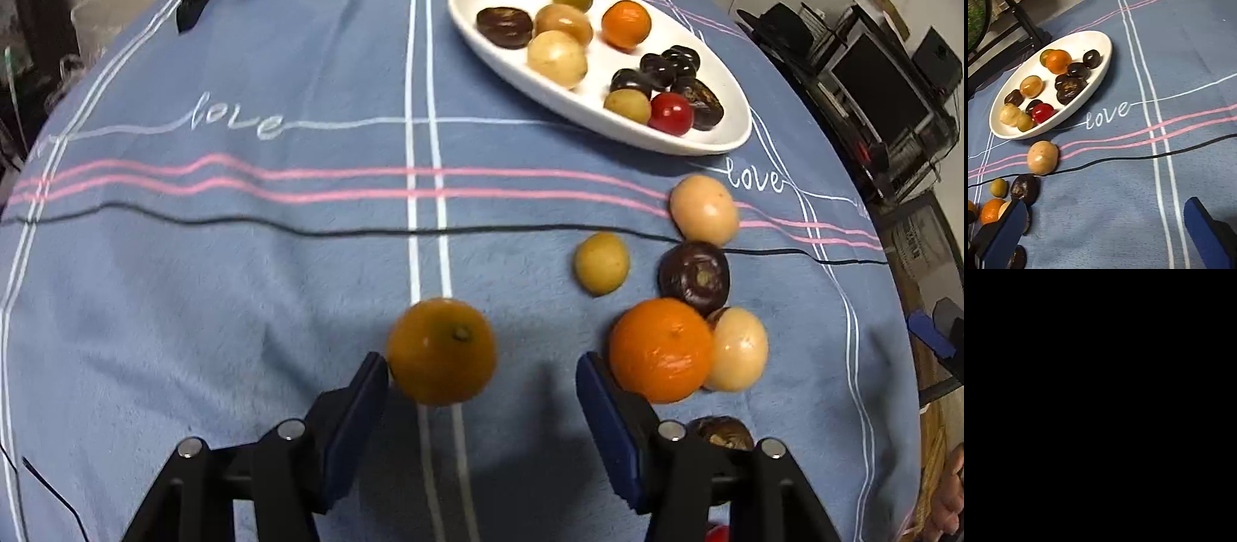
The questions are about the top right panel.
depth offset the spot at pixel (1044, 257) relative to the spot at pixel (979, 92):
-39 centimetres.
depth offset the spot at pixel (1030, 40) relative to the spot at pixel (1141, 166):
26 centimetres.
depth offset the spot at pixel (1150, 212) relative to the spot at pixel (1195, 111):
-3 centimetres.
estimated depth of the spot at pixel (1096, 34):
37 centimetres.
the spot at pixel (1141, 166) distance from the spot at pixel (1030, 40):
42 centimetres.
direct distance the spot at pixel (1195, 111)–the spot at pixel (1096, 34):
25 centimetres.
